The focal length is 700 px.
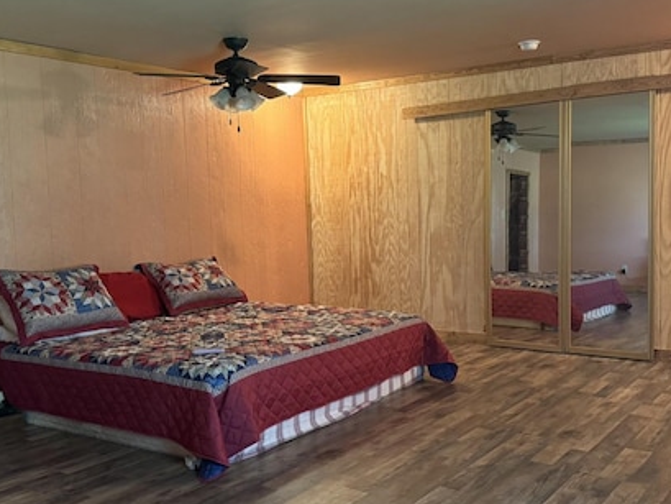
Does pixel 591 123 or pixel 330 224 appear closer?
pixel 591 123

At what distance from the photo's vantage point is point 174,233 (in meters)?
5.73

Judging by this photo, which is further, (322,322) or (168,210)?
(168,210)

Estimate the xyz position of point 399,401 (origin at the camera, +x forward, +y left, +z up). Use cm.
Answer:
(447, -41, -95)

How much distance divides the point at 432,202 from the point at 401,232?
43cm

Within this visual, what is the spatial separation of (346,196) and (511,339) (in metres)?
2.11

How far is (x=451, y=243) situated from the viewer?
640 centimetres

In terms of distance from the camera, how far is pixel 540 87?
5809mm

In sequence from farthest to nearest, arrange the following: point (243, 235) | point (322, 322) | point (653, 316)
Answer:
point (243, 235)
point (653, 316)
point (322, 322)

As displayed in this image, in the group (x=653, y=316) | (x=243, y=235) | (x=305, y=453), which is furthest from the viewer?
(x=243, y=235)

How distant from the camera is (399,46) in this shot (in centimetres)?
513

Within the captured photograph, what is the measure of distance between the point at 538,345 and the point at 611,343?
0.57 meters

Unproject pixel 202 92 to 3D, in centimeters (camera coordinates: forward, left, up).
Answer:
(599, 115, 138)

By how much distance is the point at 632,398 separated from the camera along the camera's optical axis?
4.44 metres

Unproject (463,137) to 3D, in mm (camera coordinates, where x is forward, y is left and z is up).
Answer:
(6265, -1139, 1025)

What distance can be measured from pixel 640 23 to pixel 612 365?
2471 millimetres

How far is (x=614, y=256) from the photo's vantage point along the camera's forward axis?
5633 millimetres

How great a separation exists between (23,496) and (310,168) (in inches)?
184

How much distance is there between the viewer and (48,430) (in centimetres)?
403

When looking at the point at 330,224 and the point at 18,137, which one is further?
the point at 330,224

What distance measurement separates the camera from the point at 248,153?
255 inches

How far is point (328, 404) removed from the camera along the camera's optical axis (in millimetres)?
4002

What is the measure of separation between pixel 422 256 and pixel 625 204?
1.84m
